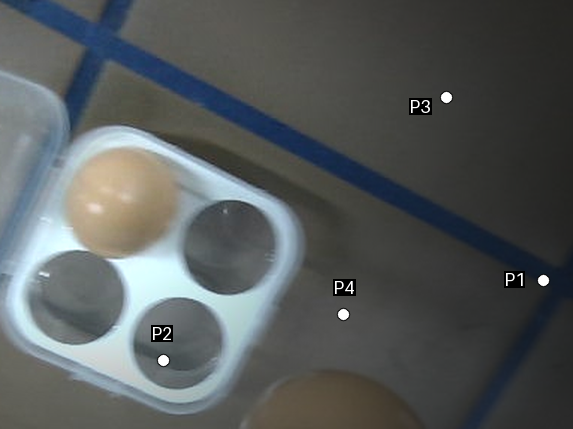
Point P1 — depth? 0.351 m
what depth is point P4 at 0.347 m
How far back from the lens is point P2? 0.330 m
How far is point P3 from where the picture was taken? 0.333 m
